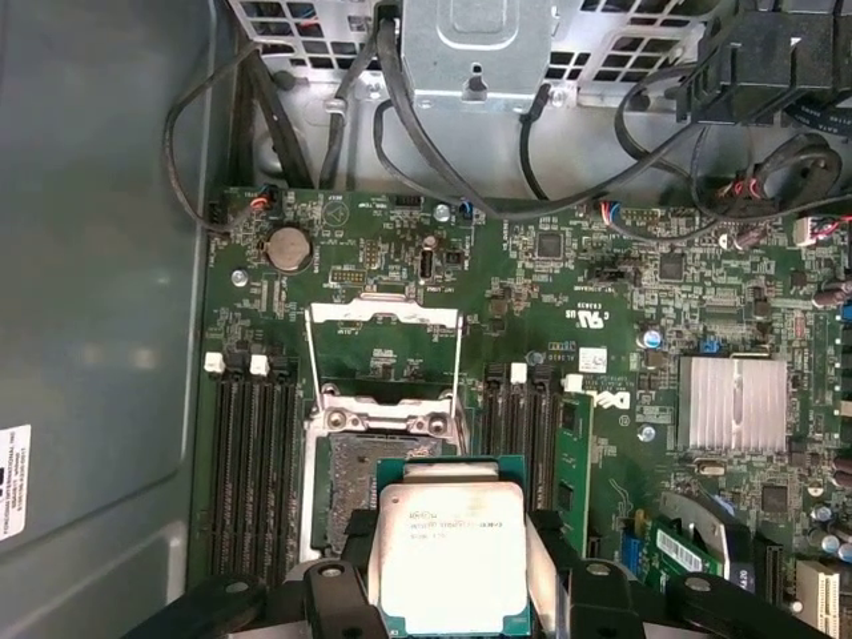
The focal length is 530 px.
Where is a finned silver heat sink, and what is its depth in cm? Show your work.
Location: (732, 400)
Endpoints: (679, 404), (786, 406)
Apparent size = sqrt((786 - 679)^2 + (406 - 404)^2) = 107 px
True size: about 4.6 cm
Depth = focal length * true size / apparent size = 530 * 4.6 / 107 = 22.8 cm
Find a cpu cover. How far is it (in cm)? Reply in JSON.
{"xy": [388, 313], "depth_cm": 24.8}
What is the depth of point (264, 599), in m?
0.104
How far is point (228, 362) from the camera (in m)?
0.235
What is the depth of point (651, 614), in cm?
10.3
